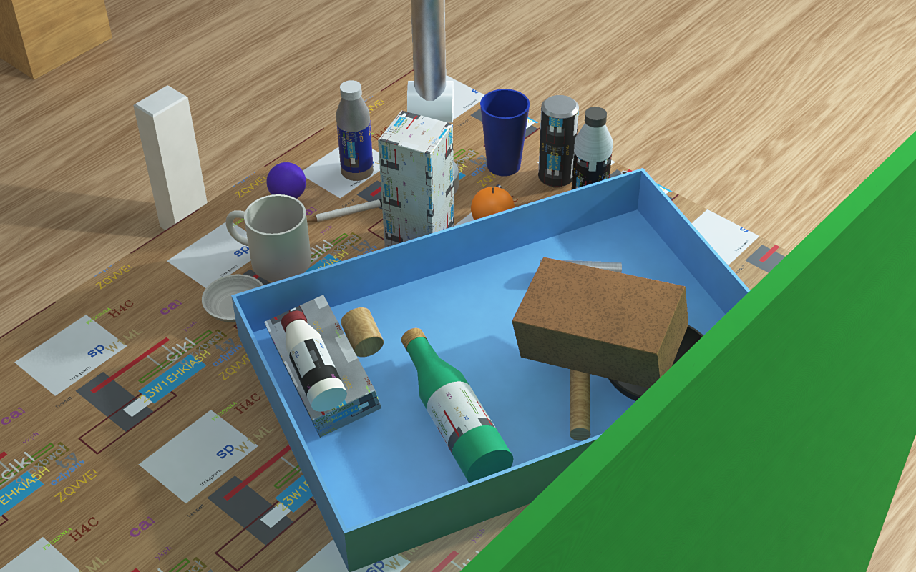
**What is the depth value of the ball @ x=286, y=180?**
190 centimetres

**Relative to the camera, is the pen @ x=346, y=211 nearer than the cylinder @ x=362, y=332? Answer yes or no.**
No

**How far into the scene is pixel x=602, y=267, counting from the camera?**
179 centimetres

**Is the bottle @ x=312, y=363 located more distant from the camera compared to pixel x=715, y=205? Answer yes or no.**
No

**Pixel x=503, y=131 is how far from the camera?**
191 centimetres

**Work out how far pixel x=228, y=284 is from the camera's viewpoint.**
180 centimetres

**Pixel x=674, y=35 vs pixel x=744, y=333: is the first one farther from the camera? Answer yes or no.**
Yes

